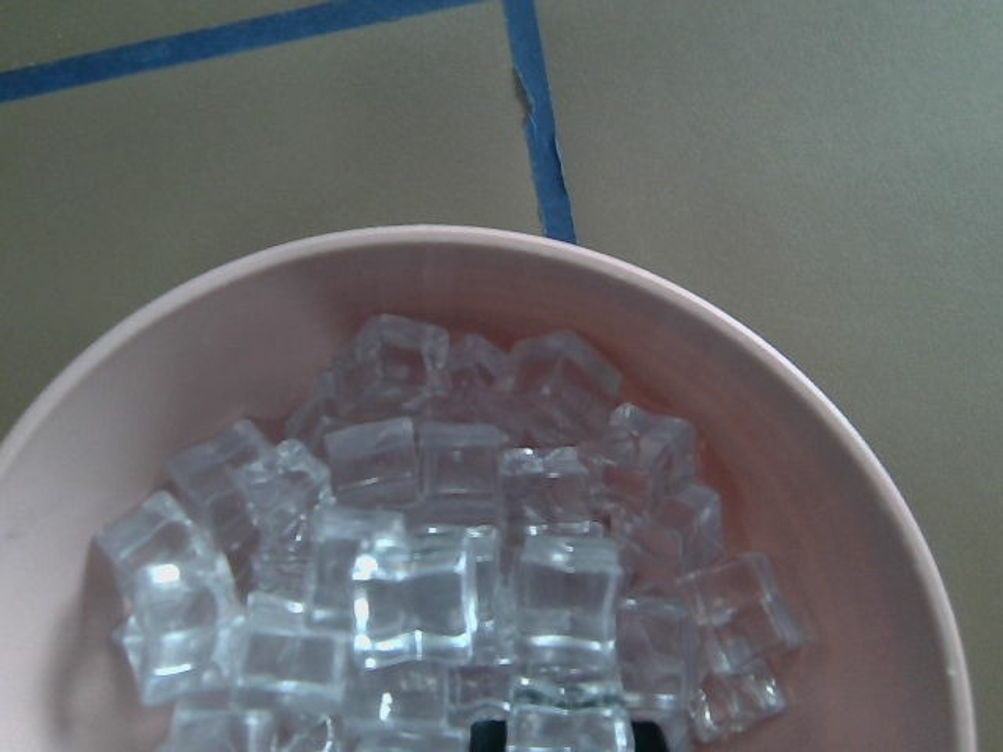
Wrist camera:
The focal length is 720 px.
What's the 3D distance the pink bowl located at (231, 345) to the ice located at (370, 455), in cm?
Close to 4.4 centimeters.

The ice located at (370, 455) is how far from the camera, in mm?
It's 185 millimeters away.

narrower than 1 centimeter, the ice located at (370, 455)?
no

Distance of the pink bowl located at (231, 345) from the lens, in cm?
It's about 16.4 centimeters away.

